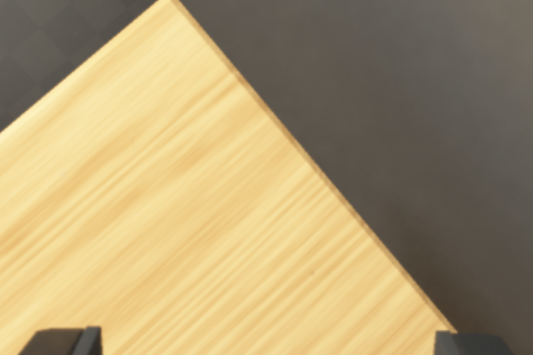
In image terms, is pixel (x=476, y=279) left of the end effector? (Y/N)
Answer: N
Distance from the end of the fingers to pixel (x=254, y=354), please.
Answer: 9cm
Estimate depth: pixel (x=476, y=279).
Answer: 38cm
